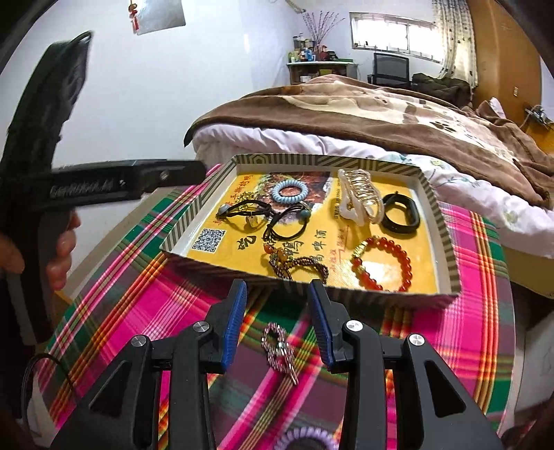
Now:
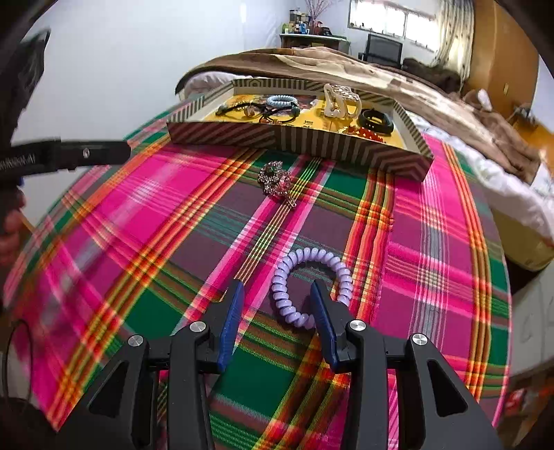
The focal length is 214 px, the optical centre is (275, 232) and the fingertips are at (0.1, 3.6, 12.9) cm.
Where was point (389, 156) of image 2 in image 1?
[409, 300]
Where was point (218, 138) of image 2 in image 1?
[218, 275]
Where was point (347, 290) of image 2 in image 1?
out of view
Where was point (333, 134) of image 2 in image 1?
[345, 290]
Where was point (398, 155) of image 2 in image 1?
[419, 299]
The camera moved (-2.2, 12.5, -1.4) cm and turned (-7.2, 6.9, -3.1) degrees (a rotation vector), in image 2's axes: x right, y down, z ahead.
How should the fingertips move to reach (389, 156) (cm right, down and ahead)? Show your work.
In image 1: (409, 300)
Lens distortion: too large to triangulate
Estimated depth ≈ 19.1 cm
Right of the camera ≈ 11.9 cm
Down from the camera ≈ -8.0 cm
Offset = (right, down, depth) − fingertips = (11.9, -8.0, 19.1) − (0.1, 3.6, 12.9) = (11.8, -11.6, 6.2) cm
Would the fingertips close on that exact spot? no
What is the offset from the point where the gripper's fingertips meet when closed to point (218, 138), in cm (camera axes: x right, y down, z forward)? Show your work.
In image 1: (218, 275)
Lens distortion: too large to triangulate
Estimated depth ≈ 22.8 cm
Right of the camera ≈ -6.7 cm
Down from the camera ≈ -11.1 cm
Offset = (right, down, depth) − fingertips = (-6.7, -11.1, 22.8) − (0.1, 3.6, 12.9) = (-6.8, -14.7, 9.9) cm
Would the fingertips close on that exact spot? no
